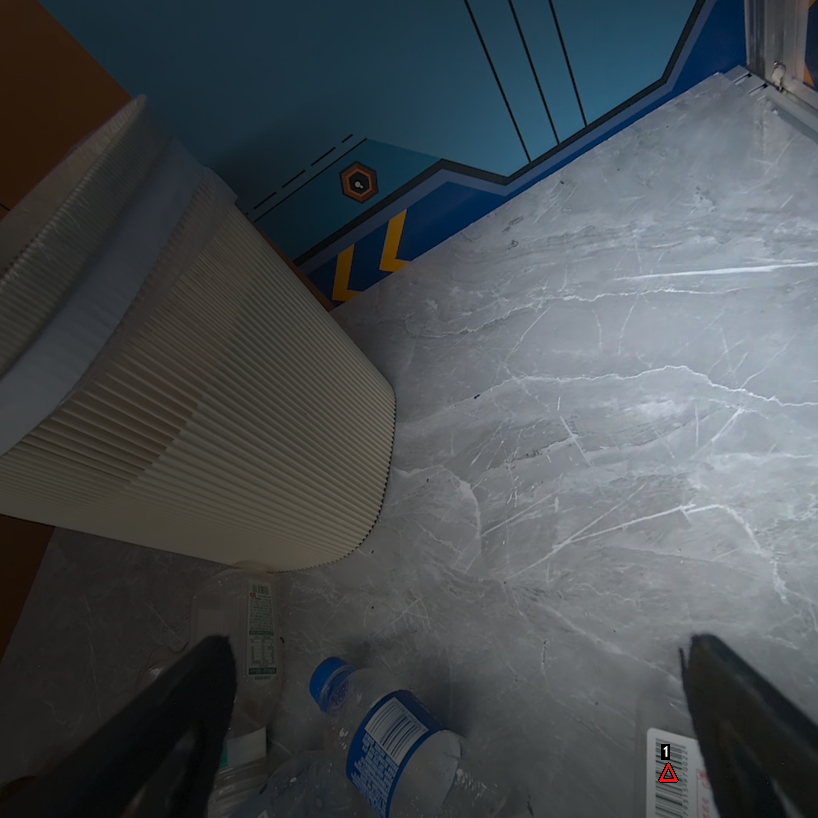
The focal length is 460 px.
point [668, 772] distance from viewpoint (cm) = 21.1
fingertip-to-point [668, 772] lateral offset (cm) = 9.9 to the right
